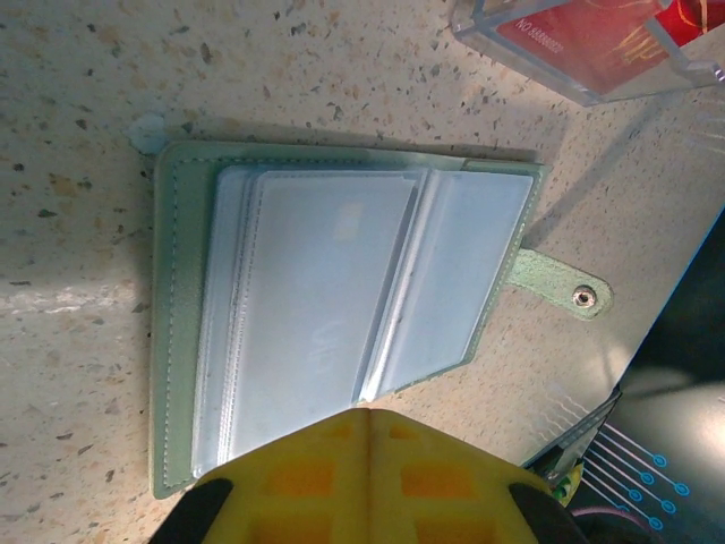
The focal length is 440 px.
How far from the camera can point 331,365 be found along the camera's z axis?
0.485ft

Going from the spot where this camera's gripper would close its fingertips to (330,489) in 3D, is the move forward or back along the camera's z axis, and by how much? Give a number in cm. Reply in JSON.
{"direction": "back", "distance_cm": 3.1}

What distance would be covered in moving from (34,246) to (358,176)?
2.87 inches

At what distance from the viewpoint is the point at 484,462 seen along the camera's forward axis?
6.8 cm

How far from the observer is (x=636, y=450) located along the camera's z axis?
66.7 centimetres

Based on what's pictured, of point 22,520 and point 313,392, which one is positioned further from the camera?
point 313,392

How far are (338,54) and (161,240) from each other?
0.199 ft

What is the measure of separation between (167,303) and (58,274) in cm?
2.2

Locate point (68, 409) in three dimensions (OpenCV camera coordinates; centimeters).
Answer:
(-7.0, 3.3, 10.4)

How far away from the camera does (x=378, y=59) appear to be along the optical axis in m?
0.115

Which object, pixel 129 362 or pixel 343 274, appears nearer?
pixel 129 362

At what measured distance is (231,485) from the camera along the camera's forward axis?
0.205ft

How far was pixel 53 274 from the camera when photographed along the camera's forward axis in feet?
0.292

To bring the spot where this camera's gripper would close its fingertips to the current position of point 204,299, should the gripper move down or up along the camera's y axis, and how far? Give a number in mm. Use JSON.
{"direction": "up", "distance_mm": 27}

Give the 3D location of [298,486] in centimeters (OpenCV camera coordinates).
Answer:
(-1.0, 3.4, 7.0)

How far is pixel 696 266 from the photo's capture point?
0.582 m

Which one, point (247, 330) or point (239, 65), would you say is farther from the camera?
point (247, 330)

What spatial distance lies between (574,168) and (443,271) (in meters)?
0.104

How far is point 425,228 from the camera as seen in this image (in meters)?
0.148

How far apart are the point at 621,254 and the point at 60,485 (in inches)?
14.46

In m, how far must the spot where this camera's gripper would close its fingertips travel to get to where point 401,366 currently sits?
0.089

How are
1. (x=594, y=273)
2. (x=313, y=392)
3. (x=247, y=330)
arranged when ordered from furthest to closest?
1. (x=594, y=273)
2. (x=313, y=392)
3. (x=247, y=330)

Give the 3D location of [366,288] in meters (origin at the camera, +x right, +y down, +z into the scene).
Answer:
(0.001, 0.005, 0.141)

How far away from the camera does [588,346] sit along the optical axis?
1.338 feet

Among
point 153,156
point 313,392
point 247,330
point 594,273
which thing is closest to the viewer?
point 153,156

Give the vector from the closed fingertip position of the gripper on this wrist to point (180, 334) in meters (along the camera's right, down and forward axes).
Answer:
(-0.045, -0.019, 0.013)

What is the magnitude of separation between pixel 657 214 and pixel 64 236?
0.405 metres
